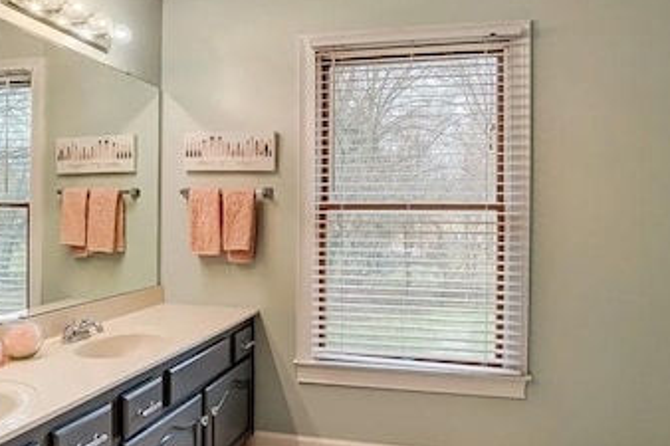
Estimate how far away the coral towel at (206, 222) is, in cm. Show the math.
Opposite edges: (203, 187), (205, 257)
Actual size ≈ 35.8 cm
Apparent size = √((205 - 203)² + (257 - 187)²) = 70 px
Focal length ≈ 510 px
Depth = focal length × actual size / apparent size = 510 × 35.8 / 70 = 260.8 cm
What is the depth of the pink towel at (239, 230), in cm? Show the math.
Opposite edges: (239, 189), (239, 263)
Actual size ≈ 37.3 cm
Apparent size = 263 - 189 = 74 px
Depth = focal length × actual size / apparent size = 510 × 37.3 / 74 = 257.1 cm
